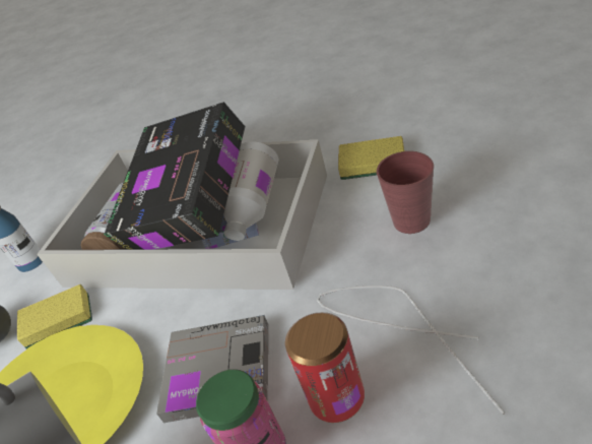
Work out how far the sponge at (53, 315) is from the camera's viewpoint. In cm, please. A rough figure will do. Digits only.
84

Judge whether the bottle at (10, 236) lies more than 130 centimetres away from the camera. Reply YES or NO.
NO

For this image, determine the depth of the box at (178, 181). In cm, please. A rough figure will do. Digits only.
81

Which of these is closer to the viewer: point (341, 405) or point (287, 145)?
point (341, 405)

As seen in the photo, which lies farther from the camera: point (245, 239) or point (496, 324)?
point (245, 239)

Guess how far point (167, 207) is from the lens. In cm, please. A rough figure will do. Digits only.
79

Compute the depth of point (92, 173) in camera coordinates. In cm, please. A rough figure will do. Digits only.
116

